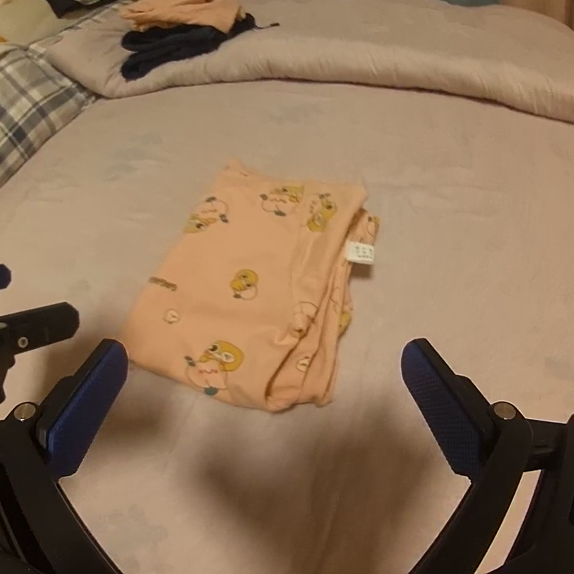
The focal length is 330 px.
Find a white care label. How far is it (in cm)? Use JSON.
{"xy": [358, 253], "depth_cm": 26.2}
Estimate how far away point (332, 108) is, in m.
0.49
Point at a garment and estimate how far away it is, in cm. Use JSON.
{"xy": [243, 315], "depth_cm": 24.6}
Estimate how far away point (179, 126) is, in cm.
54.0
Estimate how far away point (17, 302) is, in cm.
33.4
